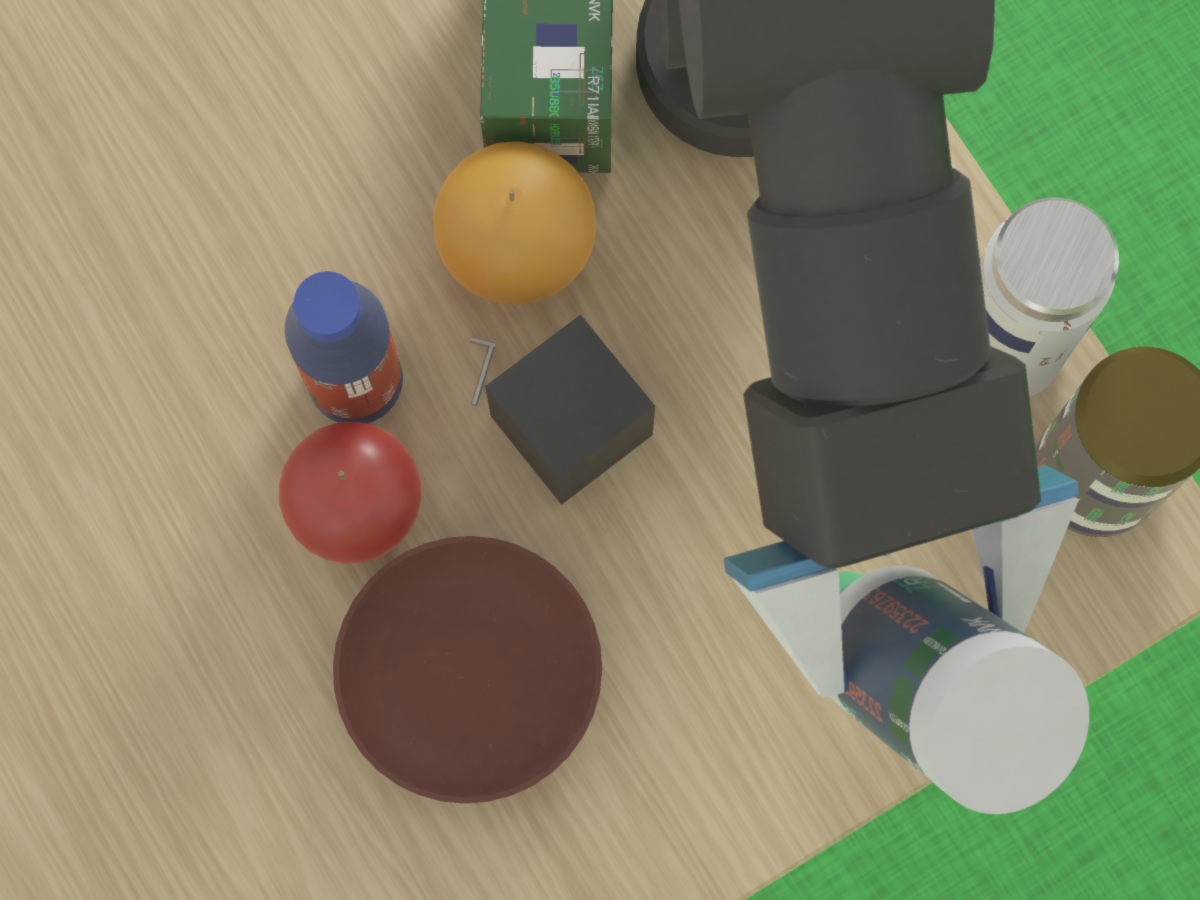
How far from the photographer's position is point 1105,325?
2.022 metres

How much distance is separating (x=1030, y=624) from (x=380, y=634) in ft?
1.054

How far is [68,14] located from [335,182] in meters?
0.171

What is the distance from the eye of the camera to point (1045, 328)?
1087 mm

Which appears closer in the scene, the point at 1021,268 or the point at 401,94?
the point at 1021,268

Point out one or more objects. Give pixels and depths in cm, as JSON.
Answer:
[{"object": "can", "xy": [1127, 438], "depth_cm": 108.5}, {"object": "block", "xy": [571, 409], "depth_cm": 115.3}]

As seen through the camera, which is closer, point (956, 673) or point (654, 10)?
point (956, 673)

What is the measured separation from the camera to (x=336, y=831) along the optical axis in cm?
116.4

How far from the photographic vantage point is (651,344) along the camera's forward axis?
4.009 ft

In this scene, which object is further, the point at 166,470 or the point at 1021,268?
the point at 166,470

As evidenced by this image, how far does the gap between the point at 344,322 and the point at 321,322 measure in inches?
0.41

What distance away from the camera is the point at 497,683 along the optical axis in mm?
1177

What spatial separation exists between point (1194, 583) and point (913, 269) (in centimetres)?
49.8

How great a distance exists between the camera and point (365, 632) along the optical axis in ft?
3.839

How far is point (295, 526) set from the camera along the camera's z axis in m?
1.152

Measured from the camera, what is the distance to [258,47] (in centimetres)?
126.0

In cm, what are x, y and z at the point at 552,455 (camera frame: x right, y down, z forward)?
(-2.3, 0.3, 114.8)

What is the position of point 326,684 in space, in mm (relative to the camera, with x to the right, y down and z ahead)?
(-135, 115, 1181)
